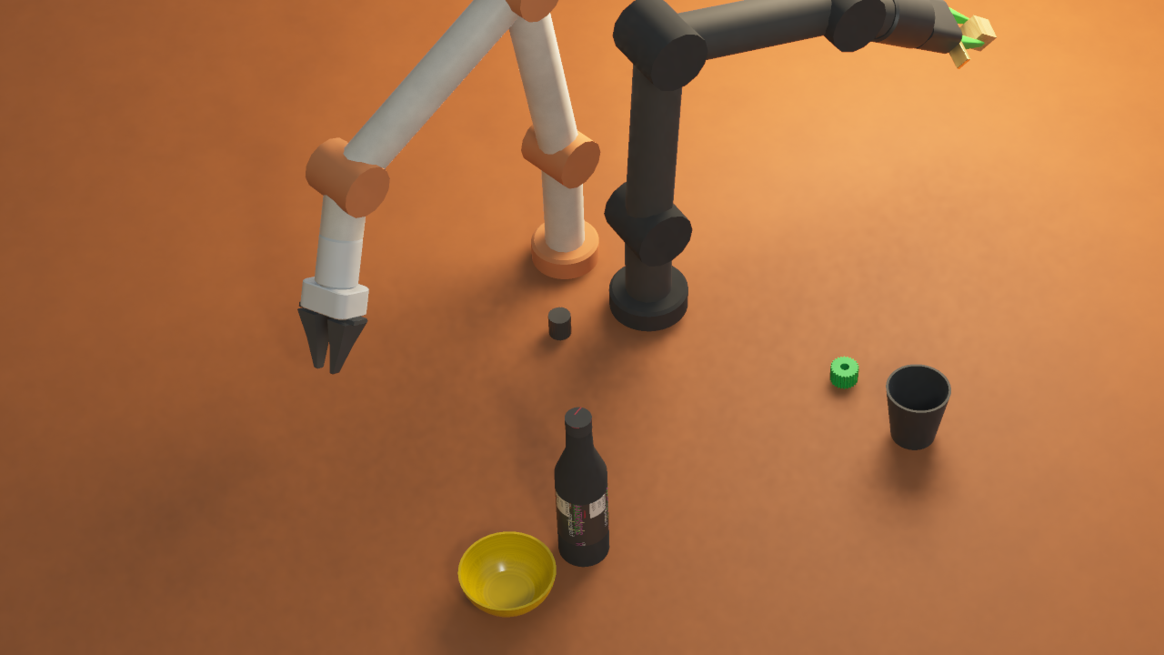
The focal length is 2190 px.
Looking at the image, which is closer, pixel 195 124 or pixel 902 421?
pixel 902 421

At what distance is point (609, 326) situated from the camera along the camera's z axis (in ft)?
9.22

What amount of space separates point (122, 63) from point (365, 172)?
0.81m

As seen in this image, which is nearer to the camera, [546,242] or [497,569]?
[497,569]

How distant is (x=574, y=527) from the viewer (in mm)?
2495

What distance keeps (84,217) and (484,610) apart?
89.2 cm

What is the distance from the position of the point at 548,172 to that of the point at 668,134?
0.694 ft

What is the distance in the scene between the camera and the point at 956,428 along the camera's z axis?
8.777 ft

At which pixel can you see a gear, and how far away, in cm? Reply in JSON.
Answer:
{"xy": [844, 372], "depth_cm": 271.3}

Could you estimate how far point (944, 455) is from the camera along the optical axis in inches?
104.22

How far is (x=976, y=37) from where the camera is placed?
281.7cm

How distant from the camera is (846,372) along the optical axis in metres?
2.71

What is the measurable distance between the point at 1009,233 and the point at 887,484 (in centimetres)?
47.0

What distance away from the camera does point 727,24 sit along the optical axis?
8.321 feet

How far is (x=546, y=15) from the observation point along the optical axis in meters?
2.53

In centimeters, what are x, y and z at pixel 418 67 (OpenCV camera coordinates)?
(-18.9, -30.0, 253.3)

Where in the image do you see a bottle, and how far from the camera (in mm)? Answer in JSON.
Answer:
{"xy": [581, 494], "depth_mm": 2450}

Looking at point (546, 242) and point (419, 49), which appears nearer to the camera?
point (546, 242)

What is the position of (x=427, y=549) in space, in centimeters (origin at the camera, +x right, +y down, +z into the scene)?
(-18.1, 26.1, 257.1)
